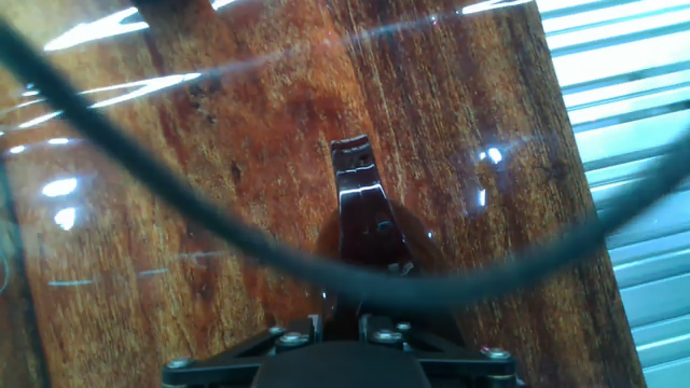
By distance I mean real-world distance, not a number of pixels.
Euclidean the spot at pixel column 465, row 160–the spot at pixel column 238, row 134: 22.4 centimetres
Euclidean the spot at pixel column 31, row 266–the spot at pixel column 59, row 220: 4.9 centimetres
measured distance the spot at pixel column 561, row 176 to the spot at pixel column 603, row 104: 8.7 centimetres
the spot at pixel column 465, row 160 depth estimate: 48.2 centimetres
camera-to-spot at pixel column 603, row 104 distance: 49.4 centimetres
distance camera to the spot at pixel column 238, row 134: 47.4 centimetres
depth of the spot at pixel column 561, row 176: 48.5 centimetres
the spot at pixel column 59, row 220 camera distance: 46.1 centimetres
